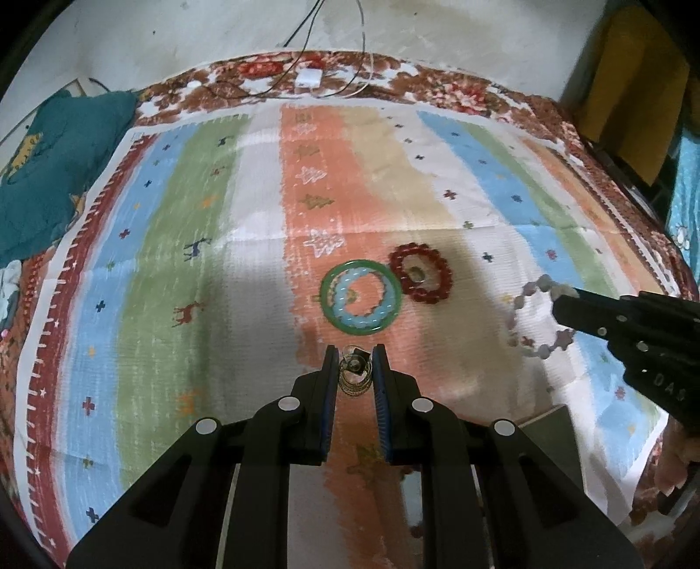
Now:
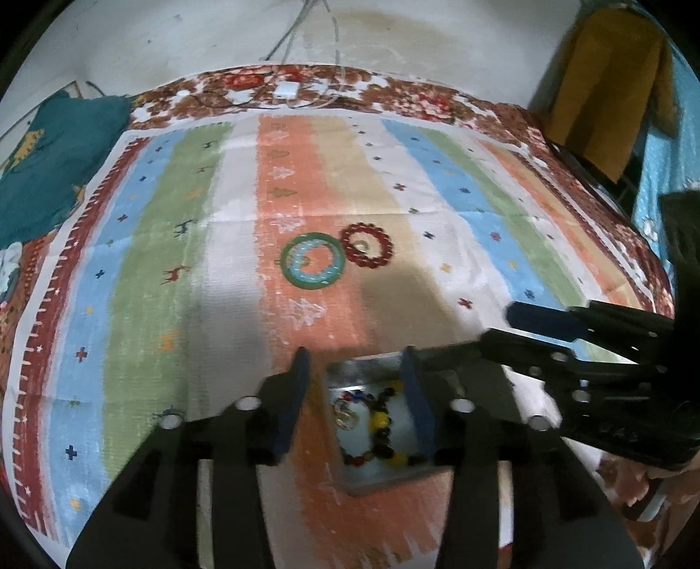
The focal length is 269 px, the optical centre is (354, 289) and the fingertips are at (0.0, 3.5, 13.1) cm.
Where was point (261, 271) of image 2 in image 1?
[297, 311]
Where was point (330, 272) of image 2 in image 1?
[382, 312]
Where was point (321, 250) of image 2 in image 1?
[369, 280]
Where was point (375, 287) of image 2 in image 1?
[437, 330]
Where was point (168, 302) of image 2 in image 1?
[182, 351]
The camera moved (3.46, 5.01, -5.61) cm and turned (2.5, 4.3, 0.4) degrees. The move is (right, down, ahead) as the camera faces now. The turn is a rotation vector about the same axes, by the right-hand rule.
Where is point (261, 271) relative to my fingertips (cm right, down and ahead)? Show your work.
In image 1: (297, 311)
Lens distortion: small
Corrected for the turn = (297, 311) rotated by (-2.5, -4.3, -0.4) degrees = (275, 324)
Disparity in y = 324 - 271 = 53 px
Pixels from centre = 324 - 289 = 35 px
Depth = (focal length * move down - pixels from centre * move ahead) / disparity = (269 * 5.01 - 35 * (-5.61)) / 53 = (1347.69 - (-196.35)) / 53 = 1544.04 / 53 = 29.1 cm
Right of the camera ≈ -10.5 cm
Down from the camera ≈ -2.0 cm
From the fingertips = (right, down, depth) - fingertips = (-10.5, -2.0, 29.1) - (0.0, 3.5, 13.1) = (-10.5, -5.5, 16.0) cm
Between the fingers? no
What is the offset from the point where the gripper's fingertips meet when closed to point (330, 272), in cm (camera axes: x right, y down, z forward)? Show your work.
In image 1: (382, 312)
Lens distortion: small
Corrected for the turn = (382, 312) rotated by (-2.5, -4.3, -0.4) degrees = (362, 324)
Disparity in y = 324 - 272 = 52 px
Pixels from centre = 324 - 289 = 35 px
Depth = (focal length * move down - pixels from centre * move ahead) / disparity = (269 * 5.01 - 35 * (-5.61)) / 52 = (1347.69 - (-196.35)) / 52 = 1544.04 / 52 = 29.7 cm
Right of the camera = (x - centre x) * depth / focal length = (330 - 354) * 29.7 / 269 = -2.6 cm
Down from the camera = (y - centre y) * depth / focal length = (272 - 289) * 29.7 / 269 = -1.9 cm
From the fingertips = (right, down, depth) - fingertips = (-2.6, -1.9, 29.7) - (0.0, 3.5, 13.1) = (-2.6, -5.4, 16.6) cm
Between the fingers? no
